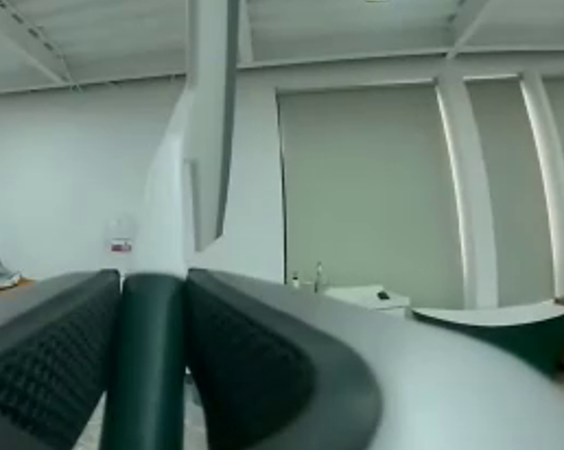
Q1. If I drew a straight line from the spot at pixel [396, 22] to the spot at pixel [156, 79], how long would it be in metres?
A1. About 2.27 meters apart.

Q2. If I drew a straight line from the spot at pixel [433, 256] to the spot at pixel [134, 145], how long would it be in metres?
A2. About 2.77 meters apart.

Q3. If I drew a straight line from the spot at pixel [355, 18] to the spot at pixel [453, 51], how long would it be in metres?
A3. About 0.99 meters apart.

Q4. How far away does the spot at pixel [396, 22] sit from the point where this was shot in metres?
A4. The depth is 2.57 meters.

